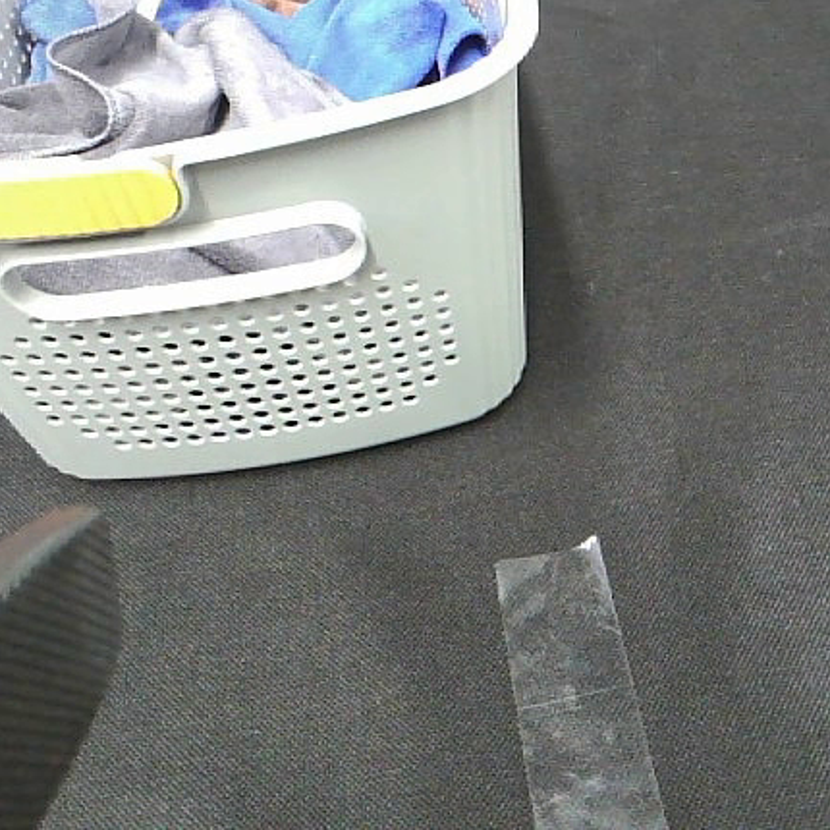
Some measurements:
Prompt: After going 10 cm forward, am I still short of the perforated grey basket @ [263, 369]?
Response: Yes.

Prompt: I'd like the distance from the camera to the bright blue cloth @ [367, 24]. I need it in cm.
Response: Approximately 50.7 cm.

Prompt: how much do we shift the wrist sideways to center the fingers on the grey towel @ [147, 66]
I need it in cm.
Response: 16.5 cm left to line up with the grey towel @ [147, 66].

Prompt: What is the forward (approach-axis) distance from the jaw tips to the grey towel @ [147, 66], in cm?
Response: About 39.5 cm, forward only.

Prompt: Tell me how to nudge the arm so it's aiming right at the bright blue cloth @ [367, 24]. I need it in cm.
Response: Correction is 5.8 cm left and 4.2 cm up.

